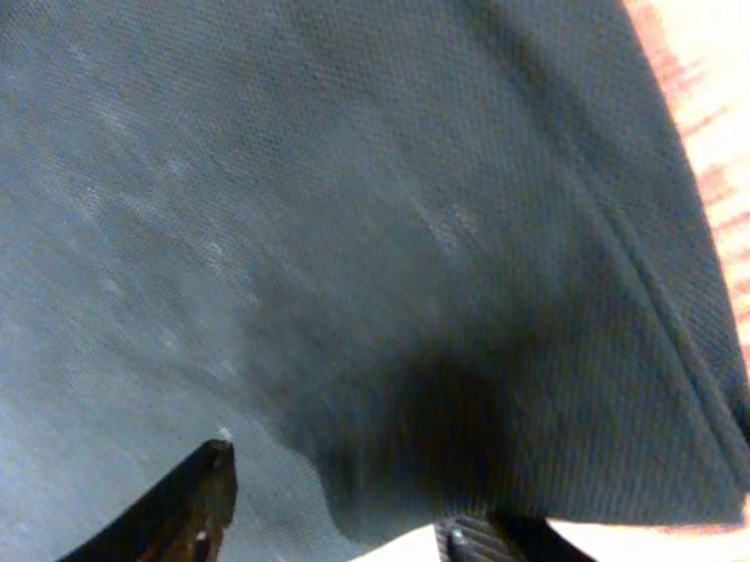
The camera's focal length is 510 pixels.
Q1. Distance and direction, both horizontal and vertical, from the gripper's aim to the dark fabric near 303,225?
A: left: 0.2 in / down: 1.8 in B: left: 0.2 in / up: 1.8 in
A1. B: left: 0.2 in / up: 1.8 in

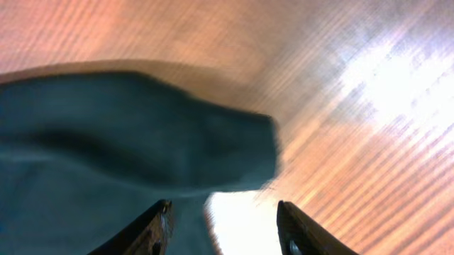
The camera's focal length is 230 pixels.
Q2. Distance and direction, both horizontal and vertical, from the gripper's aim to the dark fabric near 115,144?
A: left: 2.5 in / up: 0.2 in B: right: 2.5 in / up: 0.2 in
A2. A: left: 2.5 in / up: 0.2 in

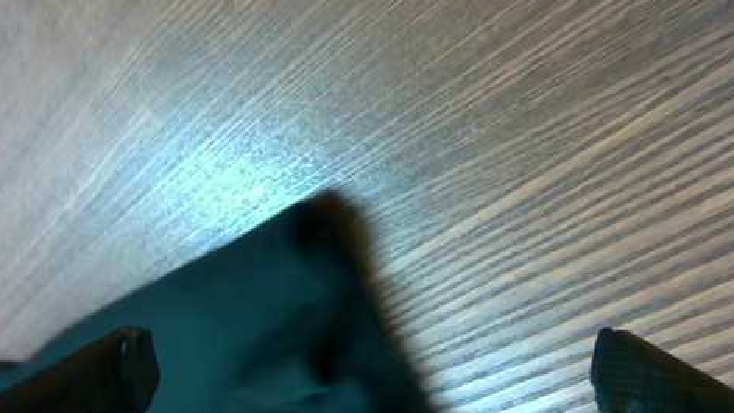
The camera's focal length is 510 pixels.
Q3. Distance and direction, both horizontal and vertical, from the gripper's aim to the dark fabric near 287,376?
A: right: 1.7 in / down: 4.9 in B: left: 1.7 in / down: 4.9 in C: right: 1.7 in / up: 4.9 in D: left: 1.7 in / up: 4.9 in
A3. B: left: 1.7 in / down: 4.9 in

